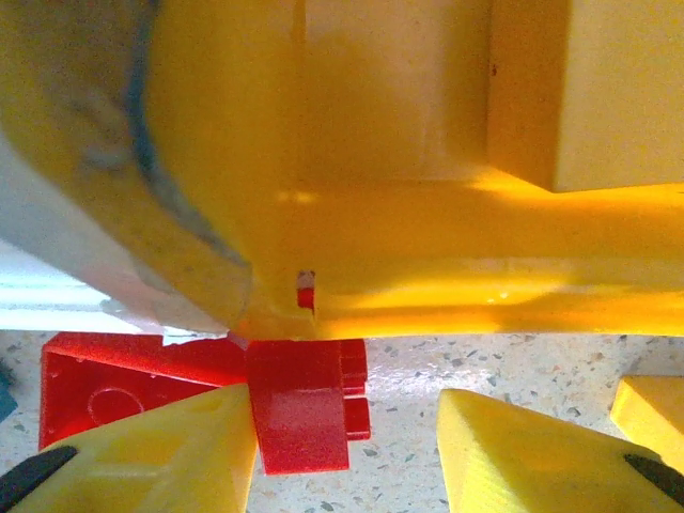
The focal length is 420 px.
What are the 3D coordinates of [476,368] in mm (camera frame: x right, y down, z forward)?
(39, 32, 120)

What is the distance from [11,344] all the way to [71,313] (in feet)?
0.205

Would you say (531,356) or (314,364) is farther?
(531,356)

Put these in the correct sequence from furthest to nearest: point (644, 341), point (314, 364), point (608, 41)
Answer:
point (644, 341) > point (314, 364) > point (608, 41)

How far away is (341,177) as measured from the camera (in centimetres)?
9.5

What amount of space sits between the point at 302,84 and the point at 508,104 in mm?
42

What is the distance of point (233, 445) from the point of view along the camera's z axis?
75mm

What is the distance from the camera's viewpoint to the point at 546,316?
71 mm

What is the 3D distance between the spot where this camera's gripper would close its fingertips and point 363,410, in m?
0.004

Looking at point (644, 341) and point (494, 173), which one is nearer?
point (494, 173)

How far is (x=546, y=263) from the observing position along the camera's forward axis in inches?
2.60

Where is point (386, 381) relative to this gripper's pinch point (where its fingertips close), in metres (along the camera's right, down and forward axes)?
(0.012, 0.002, 0.028)

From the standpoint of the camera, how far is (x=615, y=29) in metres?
0.060

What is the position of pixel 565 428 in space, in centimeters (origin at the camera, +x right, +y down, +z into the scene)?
(3.8, 2.9, 7.0)

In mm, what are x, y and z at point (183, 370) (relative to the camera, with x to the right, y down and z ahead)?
(-37, 26, 96)

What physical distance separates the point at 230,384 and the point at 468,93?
85mm

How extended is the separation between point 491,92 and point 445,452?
77 mm

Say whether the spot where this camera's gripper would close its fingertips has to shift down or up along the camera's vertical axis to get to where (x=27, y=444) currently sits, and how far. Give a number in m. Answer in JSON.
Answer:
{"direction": "down", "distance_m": 0.024}

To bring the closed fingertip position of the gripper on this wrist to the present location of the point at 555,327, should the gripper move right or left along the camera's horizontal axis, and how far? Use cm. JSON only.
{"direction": "right", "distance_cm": 3.7}

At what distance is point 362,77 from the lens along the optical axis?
0.292 ft

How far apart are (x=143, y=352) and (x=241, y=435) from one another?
0.111ft

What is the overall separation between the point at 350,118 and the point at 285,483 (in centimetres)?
11.4

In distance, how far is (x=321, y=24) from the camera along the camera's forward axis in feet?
0.280

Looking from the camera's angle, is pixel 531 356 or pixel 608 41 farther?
pixel 531 356

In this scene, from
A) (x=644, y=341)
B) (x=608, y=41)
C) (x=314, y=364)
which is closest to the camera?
(x=608, y=41)

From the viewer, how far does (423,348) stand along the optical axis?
118 millimetres

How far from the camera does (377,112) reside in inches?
3.61
